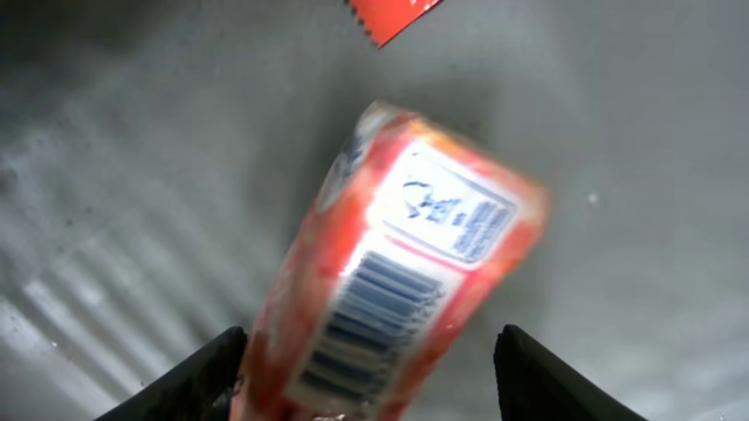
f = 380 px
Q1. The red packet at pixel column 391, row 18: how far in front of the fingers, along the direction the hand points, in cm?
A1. 3.0 cm

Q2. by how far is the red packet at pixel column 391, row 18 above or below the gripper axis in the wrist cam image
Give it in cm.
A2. up 7.4 cm

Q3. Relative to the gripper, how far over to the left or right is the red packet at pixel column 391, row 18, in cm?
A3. right 0.5 cm

